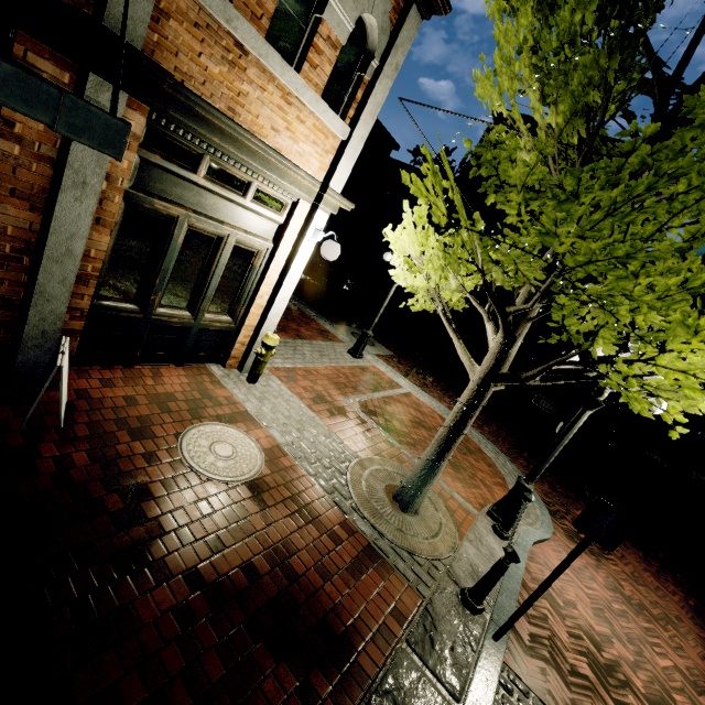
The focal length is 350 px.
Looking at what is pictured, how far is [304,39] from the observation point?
4168 millimetres

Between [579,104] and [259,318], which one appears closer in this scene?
[579,104]

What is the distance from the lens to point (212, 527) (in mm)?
3375

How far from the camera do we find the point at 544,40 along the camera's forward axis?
311 cm

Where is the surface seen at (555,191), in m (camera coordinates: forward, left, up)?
(3.24, -1.87, 1.49)

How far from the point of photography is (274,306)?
5895 mm

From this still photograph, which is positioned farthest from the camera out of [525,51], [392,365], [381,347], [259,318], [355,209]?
[355,209]

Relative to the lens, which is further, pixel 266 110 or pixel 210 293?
pixel 210 293

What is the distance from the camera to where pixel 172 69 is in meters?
3.33

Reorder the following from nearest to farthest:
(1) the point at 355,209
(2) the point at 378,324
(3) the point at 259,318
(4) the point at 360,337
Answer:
1. (3) the point at 259,318
2. (4) the point at 360,337
3. (2) the point at 378,324
4. (1) the point at 355,209

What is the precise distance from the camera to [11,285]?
344cm

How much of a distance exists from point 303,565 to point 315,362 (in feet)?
17.4

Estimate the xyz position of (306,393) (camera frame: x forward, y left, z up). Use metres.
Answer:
(6.84, 0.89, -0.80)

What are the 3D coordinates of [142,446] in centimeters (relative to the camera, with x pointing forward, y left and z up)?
(381, 227, -102)

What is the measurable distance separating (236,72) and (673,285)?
4.83 metres

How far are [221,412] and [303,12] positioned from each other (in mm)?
5009

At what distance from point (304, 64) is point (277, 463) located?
16.2ft

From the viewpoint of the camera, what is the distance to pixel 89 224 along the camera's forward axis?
3.40 metres

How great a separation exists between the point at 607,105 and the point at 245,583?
5.29 meters

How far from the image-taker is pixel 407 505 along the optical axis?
5.00m

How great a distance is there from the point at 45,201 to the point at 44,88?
2.90 metres

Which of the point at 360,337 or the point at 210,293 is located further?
the point at 360,337

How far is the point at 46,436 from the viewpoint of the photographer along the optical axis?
11.0 ft
